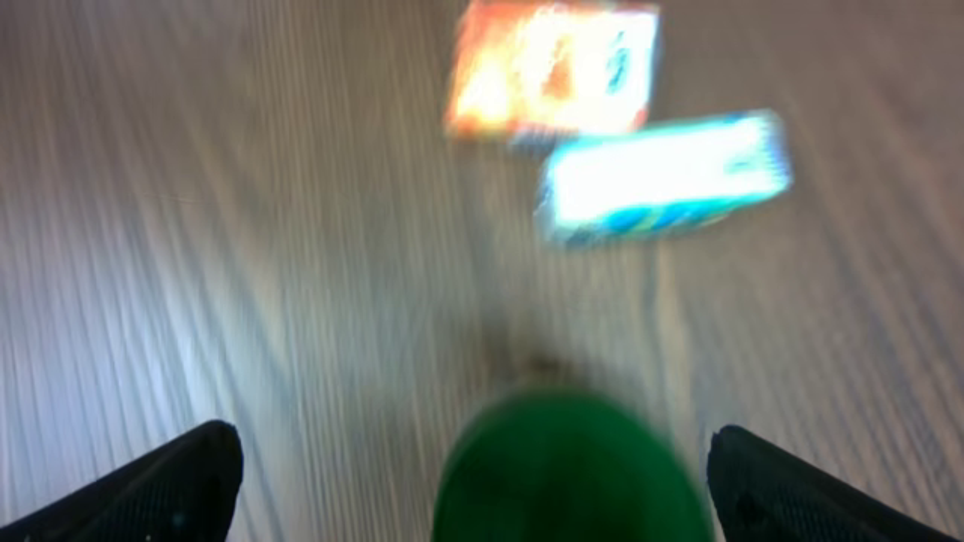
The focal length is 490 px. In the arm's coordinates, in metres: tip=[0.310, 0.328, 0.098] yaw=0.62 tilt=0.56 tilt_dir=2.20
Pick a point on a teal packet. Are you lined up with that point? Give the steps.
Teal packet: pixel (657, 181)
Where the gripper would land: (478, 426)
Gap right in the image: about 0.057 m
Gap up in the image: about 0.071 m
Image right, in the arm's axes = (cos(yaw), sin(yaw)) = (cos(0.62), sin(0.62)) = (0.814, 0.581)
Image up, in the arm's axes = (-sin(yaw), cos(yaw)) = (-0.581, 0.814)
Move = gap right * image right + gap up * image up = 0.057 * (0.814, 0.581) + 0.071 * (-0.581, 0.814) = (0.005, 0.091) m
Target = tip + move = (0.310, 0.328) + (0.005, 0.091) = (0.315, 0.419) m
Length of the move = sqrt(0.005^2 + 0.091^2) = 0.091 m
Lined up (within 0.02 m)? 0.091 >= 0.02, so no
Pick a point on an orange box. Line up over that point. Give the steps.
Orange box: pixel (553, 59)
Where the gripper would land: (478, 426)
Gap right in the image: about 0.027 m
Gap up in the image: about 0.128 m
Image right, in the arm's axes = (cos(yaw), sin(yaw)) = (cos(0.62), sin(0.62)) = (0.814, 0.581)
Image up, in the arm's axes = (-sin(yaw), cos(yaw)) = (-0.581, 0.814)
Move = gap right * image right + gap up * image up = 0.027 * (0.814, 0.581) + 0.128 * (-0.581, 0.814) = (-0.052, 0.120) m
Target = tip + move = (0.310, 0.328) + (-0.052, 0.120) = (0.258, 0.448) m
Length of the move = sqrt((-0.052)^2 + 0.120^2) = 0.131 m
Lined up already (within 0.02 m)? 0.131 >= 0.02, so no
